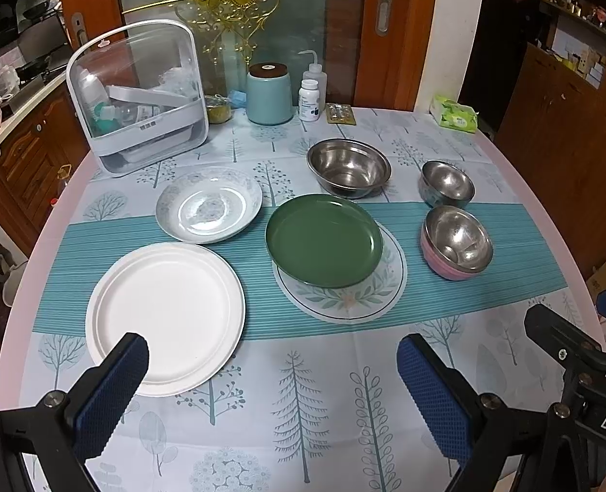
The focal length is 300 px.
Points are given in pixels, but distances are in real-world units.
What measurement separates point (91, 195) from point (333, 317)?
1.728 ft

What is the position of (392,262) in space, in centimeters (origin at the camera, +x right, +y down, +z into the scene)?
(13.7, 2.5, 44.0)

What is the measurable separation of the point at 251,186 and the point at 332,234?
160mm

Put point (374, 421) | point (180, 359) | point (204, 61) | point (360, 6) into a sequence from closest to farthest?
point (374, 421) < point (180, 359) < point (360, 6) < point (204, 61)

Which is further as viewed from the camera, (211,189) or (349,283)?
(211,189)

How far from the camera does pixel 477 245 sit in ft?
1.33

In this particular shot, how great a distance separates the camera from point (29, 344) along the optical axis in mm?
293

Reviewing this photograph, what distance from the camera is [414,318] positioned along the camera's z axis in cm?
38.4

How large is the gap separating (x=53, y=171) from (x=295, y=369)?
5.470 ft

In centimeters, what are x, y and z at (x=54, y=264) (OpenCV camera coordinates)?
(-43.1, 3.1, 38.7)

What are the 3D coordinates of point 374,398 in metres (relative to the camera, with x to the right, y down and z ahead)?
(0.090, 0.180, 0.314)

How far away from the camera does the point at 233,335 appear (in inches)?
13.27

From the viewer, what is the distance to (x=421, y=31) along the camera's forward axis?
1.932 ft

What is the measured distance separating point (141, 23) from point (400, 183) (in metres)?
0.59

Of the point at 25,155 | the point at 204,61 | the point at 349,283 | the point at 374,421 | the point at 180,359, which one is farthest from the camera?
the point at 25,155

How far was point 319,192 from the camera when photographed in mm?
525

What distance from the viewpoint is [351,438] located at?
283mm

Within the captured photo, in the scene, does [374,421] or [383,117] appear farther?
[383,117]

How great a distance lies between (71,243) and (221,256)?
0.29 m

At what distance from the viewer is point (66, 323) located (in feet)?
1.07

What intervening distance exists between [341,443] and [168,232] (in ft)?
1.21

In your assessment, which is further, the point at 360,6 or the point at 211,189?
the point at 360,6

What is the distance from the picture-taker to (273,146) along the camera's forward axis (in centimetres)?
60.6
